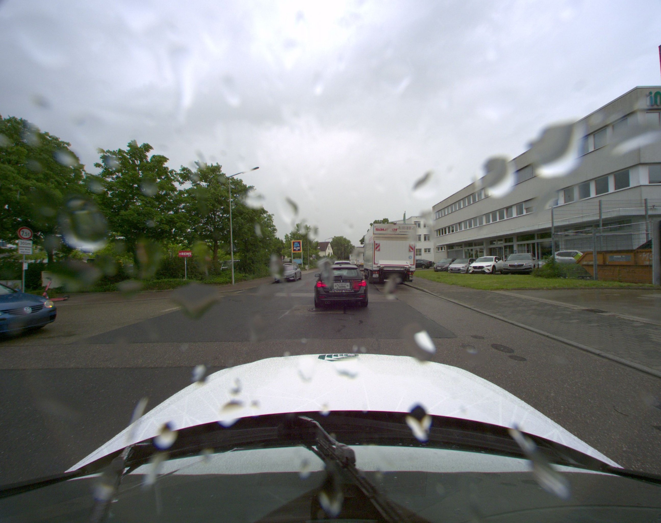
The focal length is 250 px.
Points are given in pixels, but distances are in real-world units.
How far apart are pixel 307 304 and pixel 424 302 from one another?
433cm

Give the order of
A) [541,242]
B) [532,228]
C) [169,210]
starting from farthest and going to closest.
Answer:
[541,242], [532,228], [169,210]

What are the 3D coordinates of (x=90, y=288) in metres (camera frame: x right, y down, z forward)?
(-15.03, 1.75, 15.22)

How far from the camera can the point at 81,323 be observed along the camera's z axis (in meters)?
6.87

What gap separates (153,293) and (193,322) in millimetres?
10810

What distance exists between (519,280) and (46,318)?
17.7 m

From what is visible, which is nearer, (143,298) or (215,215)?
(143,298)

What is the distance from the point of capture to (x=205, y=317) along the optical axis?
282 inches

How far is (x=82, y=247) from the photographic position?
20336 mm

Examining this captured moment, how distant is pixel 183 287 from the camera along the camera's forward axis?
52.9 feet

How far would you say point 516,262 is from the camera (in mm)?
17090

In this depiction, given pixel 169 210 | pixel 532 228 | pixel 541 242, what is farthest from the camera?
pixel 541 242

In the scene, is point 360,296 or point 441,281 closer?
point 360,296

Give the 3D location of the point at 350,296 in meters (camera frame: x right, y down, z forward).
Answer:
(0.46, 1.07, 7.42)

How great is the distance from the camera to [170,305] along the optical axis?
10.1 m

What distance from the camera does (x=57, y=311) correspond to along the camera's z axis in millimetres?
6139

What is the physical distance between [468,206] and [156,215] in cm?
3996

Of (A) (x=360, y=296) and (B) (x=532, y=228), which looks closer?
(A) (x=360, y=296)

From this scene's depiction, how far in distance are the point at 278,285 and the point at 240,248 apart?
906 cm

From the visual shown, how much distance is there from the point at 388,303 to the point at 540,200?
26.2m

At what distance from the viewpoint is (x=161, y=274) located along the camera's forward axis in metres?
18.3

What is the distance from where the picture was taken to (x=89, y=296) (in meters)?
13.8

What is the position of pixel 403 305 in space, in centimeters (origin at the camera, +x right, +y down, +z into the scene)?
(231, 153, 840)
